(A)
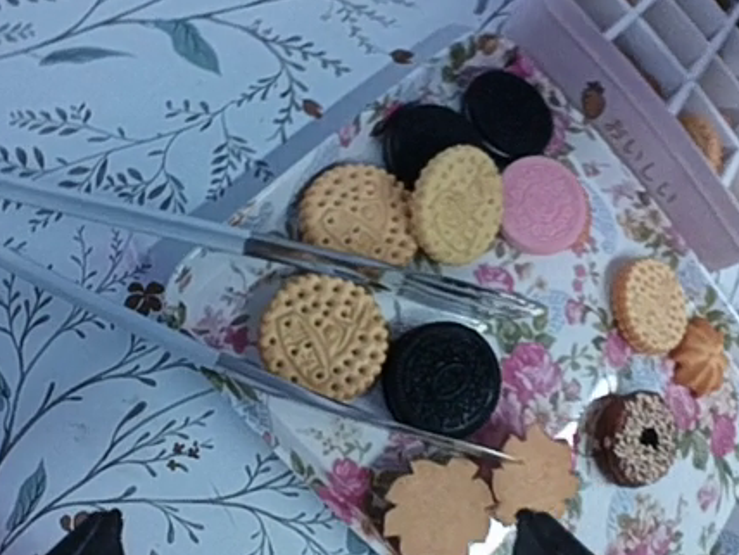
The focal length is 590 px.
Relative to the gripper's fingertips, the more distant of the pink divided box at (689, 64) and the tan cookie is the pink divided box.
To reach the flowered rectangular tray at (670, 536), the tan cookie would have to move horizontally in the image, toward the right.
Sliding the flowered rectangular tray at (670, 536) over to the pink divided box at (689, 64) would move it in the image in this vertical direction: up.
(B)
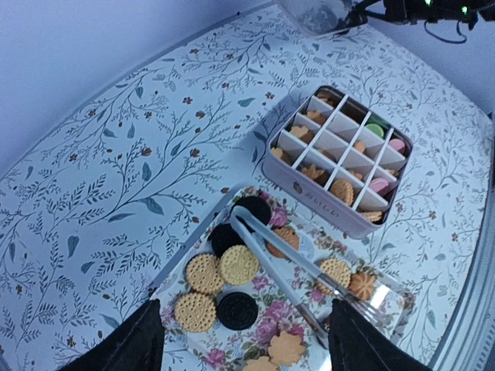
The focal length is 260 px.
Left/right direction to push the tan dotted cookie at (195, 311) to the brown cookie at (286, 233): right.
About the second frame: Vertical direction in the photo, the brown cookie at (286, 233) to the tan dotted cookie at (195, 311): down.
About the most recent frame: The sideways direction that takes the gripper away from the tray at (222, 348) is right.
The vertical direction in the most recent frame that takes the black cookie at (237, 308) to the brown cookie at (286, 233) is up.
